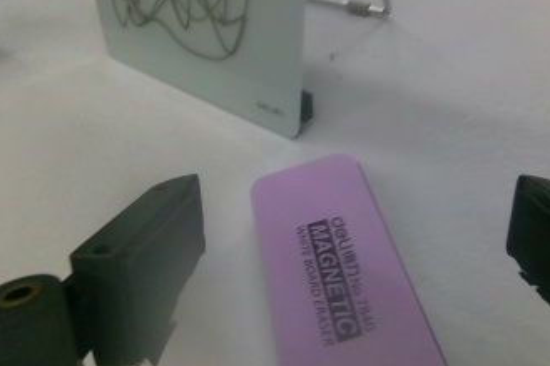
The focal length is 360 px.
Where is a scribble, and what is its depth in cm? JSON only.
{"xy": [188, 7], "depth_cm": 22.5}
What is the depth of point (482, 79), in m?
0.227
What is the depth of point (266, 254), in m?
0.143
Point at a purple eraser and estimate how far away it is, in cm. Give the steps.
Location: (350, 321)
Endpoints: (269, 281), (399, 259)
Span in pixels = √((399 − 269)² + (281 − 259)²) = 132 px
True span ≈ 4.9 cm
Distance from the camera = focal length × true span ÷ span in pixels = 360 × 4.9 ÷ 132 = 13.4 cm
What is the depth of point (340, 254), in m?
0.138
